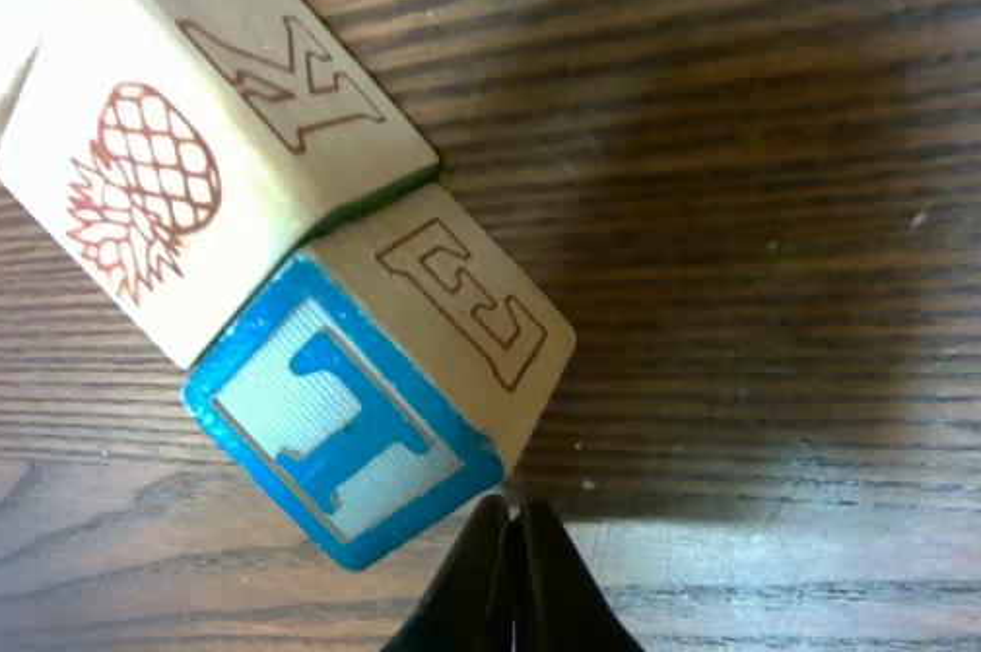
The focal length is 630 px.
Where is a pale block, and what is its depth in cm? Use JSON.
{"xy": [208, 136], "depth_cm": 6.2}
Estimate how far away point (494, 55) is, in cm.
7.7
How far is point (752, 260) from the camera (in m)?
0.077
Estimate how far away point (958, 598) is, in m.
0.085
